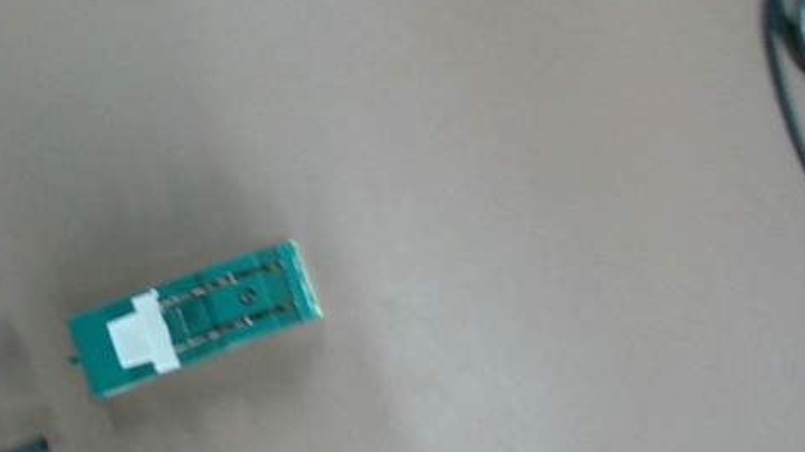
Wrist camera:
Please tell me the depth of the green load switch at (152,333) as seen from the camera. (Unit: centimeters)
32.8 cm
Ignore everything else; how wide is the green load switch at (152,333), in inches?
1.7 in
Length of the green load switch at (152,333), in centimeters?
12.1 cm
